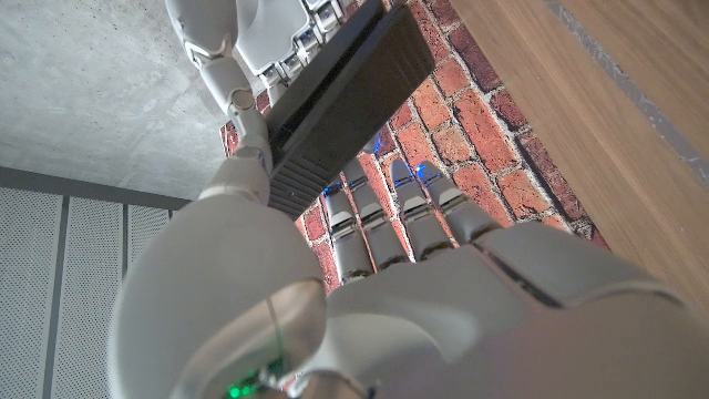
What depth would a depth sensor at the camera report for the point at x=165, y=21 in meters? approx. 0.702 m
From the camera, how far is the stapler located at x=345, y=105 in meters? approx. 0.134 m
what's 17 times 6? 102
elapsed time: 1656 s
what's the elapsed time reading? The elapsed time is 1656 s.
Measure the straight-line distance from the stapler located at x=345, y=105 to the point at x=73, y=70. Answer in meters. approx. 1.062 m
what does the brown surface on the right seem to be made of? Wood, or a wood-look laminate
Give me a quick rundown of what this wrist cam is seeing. Two pale robot hands are in view, with a long black object that looks like a stapler at the far one. Below them is a brick-patterned surface next to wood-look planks. There's a grey concrete-looking surface and perforated grey panels on the left.
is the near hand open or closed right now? The near hand looks open, with its fingers extended.
